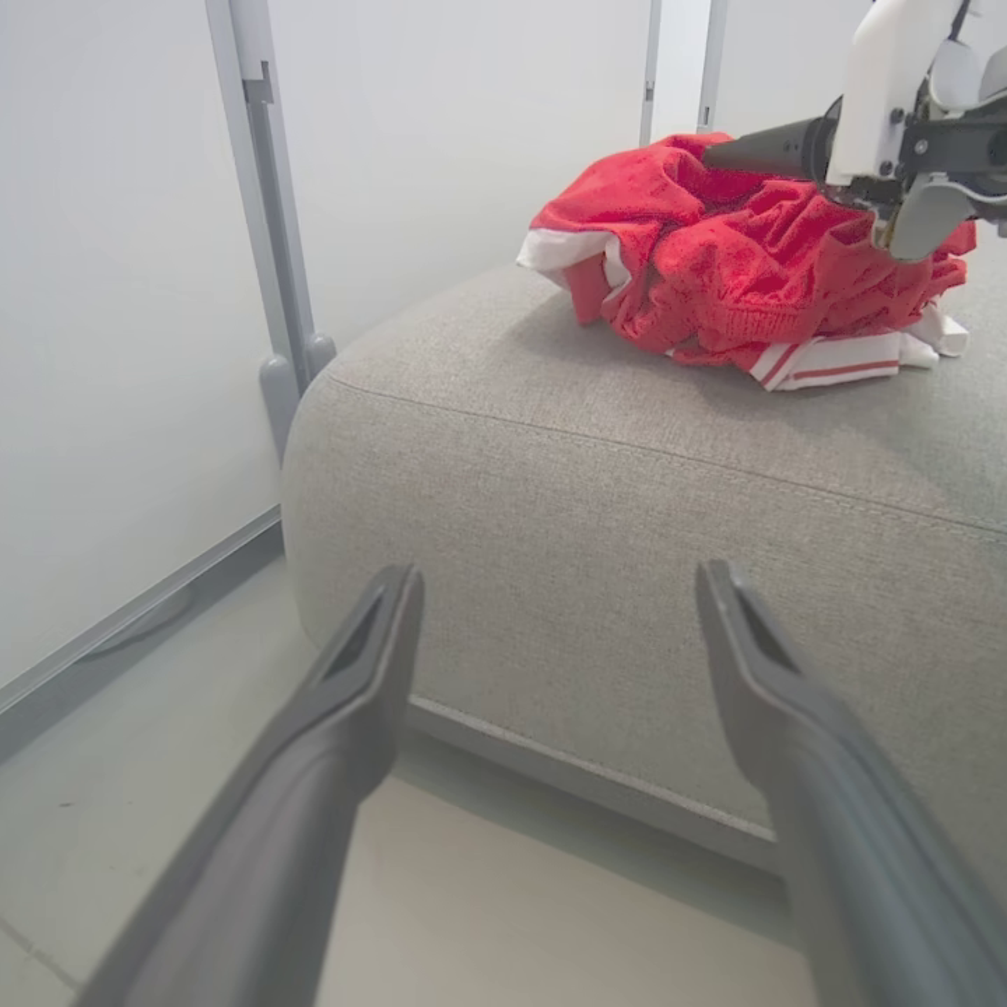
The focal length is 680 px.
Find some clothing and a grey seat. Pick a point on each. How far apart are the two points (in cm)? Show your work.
Clothing: pixel (722, 263), depth ≈ 32.6 cm
Grey seat: pixel (971, 515), depth ≈ 30.8 cm
Offset across the image ≈ 16.4 cm
Depth offset = 32.6 - 30.8 = 1.8 cm
Total distance = sqrt(offset across the image^2 + depth offset^2) = sqrt(16.4^2 + 1.8^2) = 16.5 cm
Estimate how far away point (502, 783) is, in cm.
57.9
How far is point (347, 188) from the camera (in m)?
0.767
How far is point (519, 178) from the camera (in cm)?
110.8
